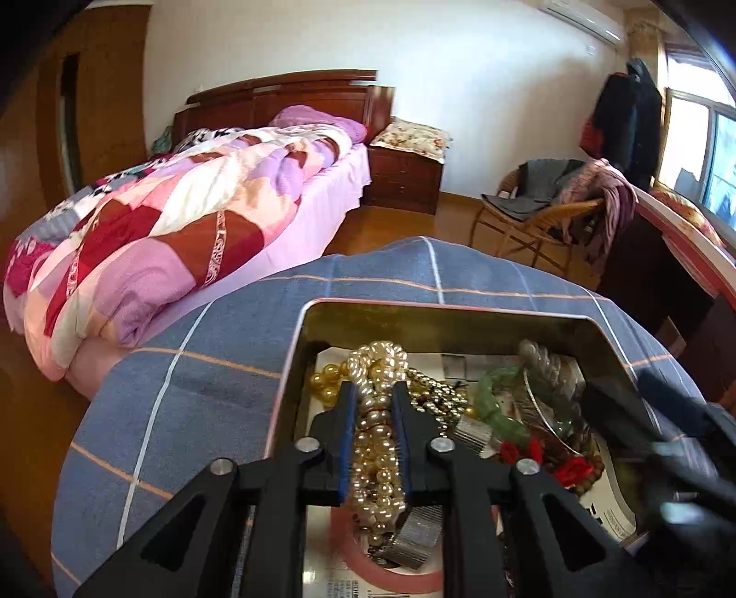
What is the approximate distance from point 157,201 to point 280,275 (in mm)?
591

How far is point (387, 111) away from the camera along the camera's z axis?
5.356 ft

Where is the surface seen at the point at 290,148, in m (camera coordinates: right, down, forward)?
(-0.276, -0.584, 0.821)

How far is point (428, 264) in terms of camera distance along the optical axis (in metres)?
0.253

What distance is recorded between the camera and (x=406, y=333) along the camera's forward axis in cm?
16.9

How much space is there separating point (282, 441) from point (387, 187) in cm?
203.5

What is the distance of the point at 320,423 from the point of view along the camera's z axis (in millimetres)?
94

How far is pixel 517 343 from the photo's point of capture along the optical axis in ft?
0.576

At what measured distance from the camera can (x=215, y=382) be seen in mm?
147

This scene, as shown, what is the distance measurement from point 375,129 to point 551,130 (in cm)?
148.3

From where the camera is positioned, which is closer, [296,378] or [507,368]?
[296,378]

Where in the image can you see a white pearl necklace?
(375,428)

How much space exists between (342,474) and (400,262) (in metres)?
0.206

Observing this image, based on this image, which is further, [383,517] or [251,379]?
[251,379]

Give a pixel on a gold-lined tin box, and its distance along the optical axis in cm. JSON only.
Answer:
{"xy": [441, 317], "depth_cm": 15.9}

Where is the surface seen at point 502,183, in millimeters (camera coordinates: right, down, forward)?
(668, -680, 1209)

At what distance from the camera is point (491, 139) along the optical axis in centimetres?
178.7

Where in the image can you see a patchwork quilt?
(183, 221)

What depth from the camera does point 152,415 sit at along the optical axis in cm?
12.2
